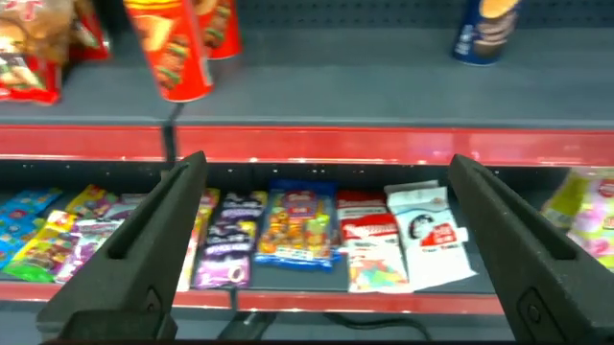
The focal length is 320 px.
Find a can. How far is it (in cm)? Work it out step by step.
Pixel: (489, 22)
Opposite edges: (462, 21), (508, 37)
Size in pixels = √((508 - 462)² + (37 - 21)²) = 49 px
Real size ≈ 6.1 cm
Distance = focal length × real size / size in pixels = 320 × 6.1 / 49 = 39.8 cm
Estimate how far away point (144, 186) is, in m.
0.863
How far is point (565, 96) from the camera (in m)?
0.376
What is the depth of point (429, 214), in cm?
70.9
